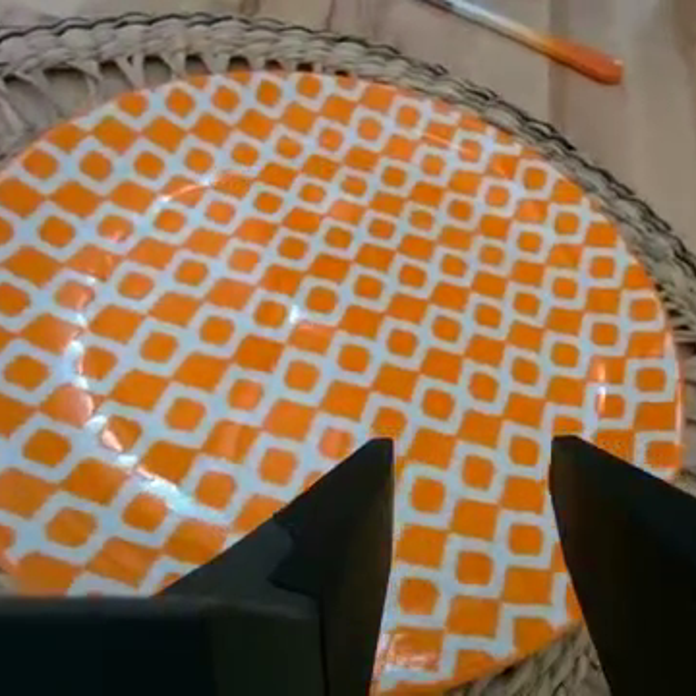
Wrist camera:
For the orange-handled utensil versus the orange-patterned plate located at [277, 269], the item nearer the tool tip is the orange-patterned plate.
